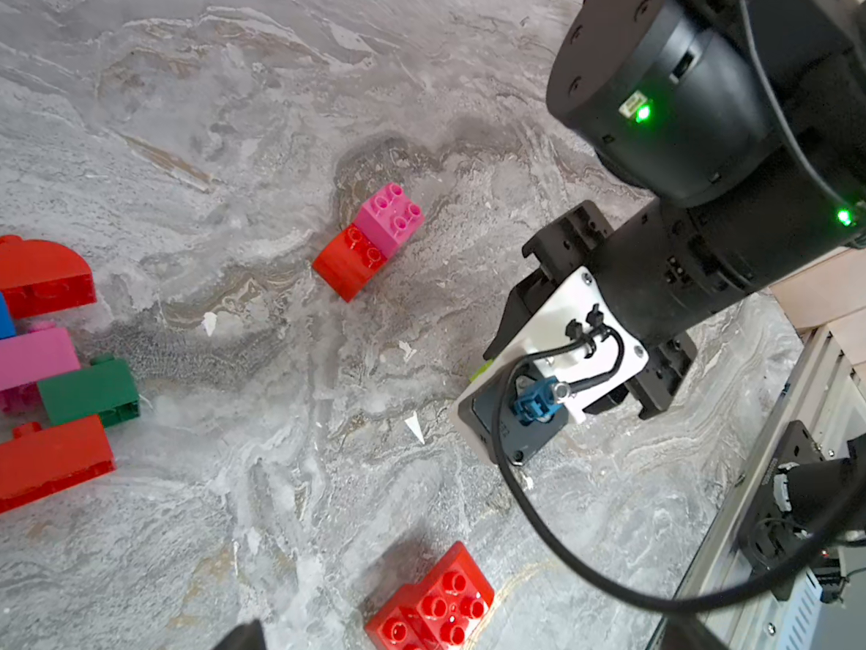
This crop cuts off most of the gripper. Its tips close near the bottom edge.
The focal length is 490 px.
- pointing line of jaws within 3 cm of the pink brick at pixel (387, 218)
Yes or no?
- No
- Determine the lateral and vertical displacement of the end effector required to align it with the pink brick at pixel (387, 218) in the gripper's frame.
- Left 4.8 cm / up 2.3 cm
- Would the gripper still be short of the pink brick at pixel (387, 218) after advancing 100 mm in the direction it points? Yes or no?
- Yes
